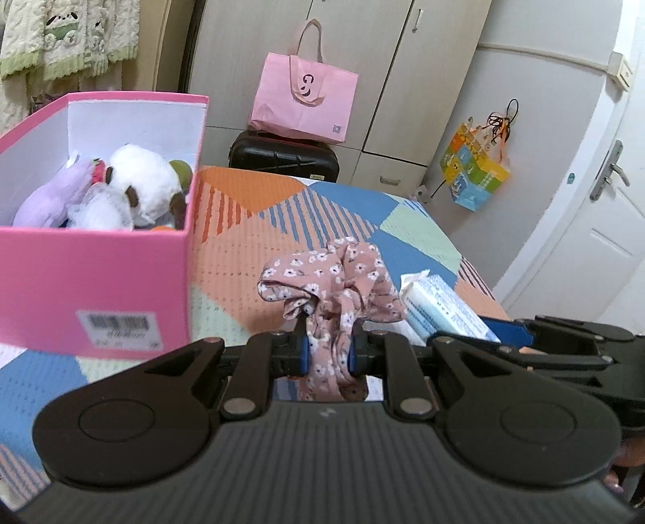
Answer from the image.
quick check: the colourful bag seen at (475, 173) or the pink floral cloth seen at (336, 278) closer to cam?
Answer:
Going with the pink floral cloth.
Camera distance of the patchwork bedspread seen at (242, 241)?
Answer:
Maybe 29.5 centimetres.
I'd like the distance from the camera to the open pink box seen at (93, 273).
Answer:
Maybe 10.9 centimetres.
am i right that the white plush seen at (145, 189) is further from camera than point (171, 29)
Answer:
no
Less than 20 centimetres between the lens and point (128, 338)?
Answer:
yes
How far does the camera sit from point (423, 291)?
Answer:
It's about 17.5 centimetres away.
